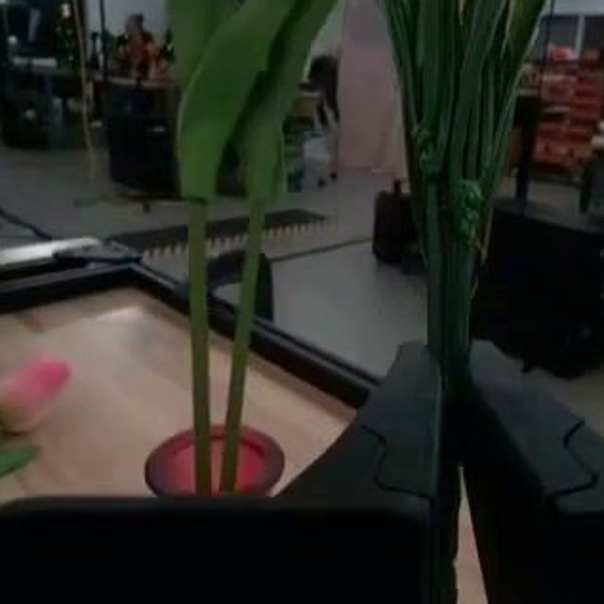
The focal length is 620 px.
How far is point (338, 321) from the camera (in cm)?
257.9
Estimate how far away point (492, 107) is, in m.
0.102
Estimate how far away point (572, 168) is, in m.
4.613
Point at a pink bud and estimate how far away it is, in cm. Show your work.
Position in the image: (20, 395)
Edge pixels: (6, 377), (46, 405)
Span in the image = √((46 − 6)² + (405 − 377)²) = 49 px
Physical span ≈ 2.7 cm
Distance from the camera = focal length × physical span ÷ span in the image = 620 × 2.7 ÷ 49 = 34.2 cm
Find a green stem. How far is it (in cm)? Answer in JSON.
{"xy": [237, 395], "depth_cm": 18.2}
